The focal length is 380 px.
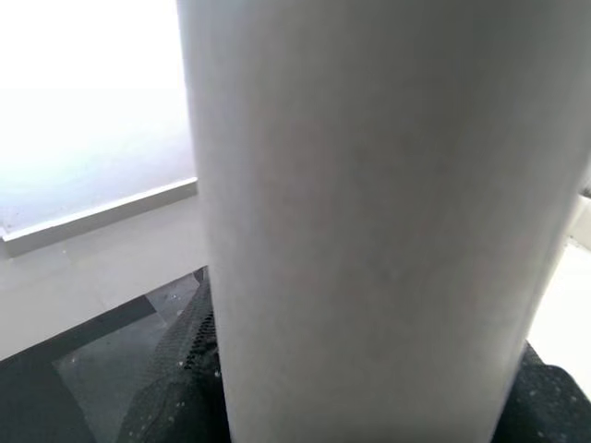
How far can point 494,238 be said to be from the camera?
0.044 m

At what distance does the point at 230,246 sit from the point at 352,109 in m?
0.026

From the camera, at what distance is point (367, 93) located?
3.8cm

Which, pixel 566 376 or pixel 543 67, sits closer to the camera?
pixel 543 67

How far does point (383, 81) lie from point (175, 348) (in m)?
0.053

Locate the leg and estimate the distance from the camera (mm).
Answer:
(370, 222), 43 mm

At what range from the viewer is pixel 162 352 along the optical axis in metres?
0.065

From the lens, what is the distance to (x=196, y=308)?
72 mm

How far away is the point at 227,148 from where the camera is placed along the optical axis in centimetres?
4.6

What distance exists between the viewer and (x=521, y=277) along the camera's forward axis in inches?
1.90

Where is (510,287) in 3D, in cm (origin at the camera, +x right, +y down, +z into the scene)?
(2.8, 0.9, 4.8)

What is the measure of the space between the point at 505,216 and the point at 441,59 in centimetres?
1.9

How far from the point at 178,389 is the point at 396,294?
1.45 inches

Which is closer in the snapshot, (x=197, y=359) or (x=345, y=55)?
(x=345, y=55)

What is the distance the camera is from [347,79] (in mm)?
38

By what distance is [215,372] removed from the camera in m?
0.062

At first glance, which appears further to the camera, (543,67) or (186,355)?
(186,355)

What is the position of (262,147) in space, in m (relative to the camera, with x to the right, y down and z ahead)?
(-0.004, -0.008, 0.043)
